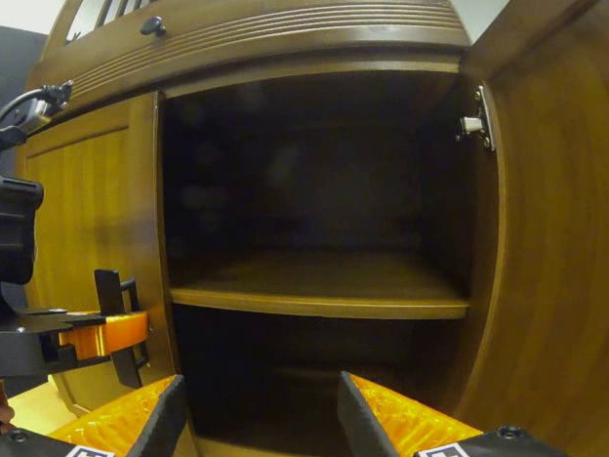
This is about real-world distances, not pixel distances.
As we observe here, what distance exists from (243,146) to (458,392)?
0.568 m

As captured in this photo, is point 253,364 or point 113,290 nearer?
point 113,290

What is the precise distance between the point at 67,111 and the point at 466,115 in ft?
1.341

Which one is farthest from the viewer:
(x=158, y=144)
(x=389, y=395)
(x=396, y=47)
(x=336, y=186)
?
(x=336, y=186)

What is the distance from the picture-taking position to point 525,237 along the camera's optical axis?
0.151 m

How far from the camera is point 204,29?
0.228 m

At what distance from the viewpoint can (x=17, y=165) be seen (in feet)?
0.921

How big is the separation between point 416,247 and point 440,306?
343mm

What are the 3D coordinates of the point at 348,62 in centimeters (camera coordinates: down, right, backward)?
(-15.5, 4.1, -22.3)

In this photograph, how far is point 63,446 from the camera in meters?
0.048

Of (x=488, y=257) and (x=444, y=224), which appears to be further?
(x=444, y=224)

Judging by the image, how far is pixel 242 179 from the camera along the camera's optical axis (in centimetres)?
59.5

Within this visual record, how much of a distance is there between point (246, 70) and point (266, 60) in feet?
0.069

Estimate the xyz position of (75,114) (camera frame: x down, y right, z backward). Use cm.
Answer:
(-15.7, -25.4, -26.5)

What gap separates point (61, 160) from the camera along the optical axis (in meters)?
0.267

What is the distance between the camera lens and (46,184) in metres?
0.274

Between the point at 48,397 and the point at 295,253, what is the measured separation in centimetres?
70.1

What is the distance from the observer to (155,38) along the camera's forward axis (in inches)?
9.32

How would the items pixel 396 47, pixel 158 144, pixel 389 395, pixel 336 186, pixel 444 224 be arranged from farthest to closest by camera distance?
pixel 336 186
pixel 444 224
pixel 158 144
pixel 396 47
pixel 389 395

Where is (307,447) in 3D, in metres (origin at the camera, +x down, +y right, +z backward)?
(0.346, 0.018, -0.338)

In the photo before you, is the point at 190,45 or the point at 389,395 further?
the point at 190,45

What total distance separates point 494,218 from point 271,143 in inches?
18.55

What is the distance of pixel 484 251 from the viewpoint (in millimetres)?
207
